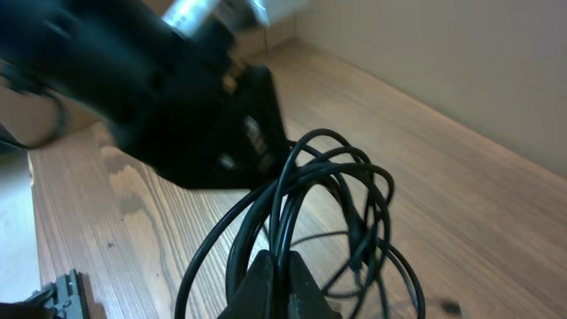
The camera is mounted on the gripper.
The estimated depth of the spot at (357, 27) from the camera is 71 cm.
The camera is separated from the spot at (495, 73) by 51 cm.
The distance between the camera and the spot at (192, 105) comes out to 12 cm.
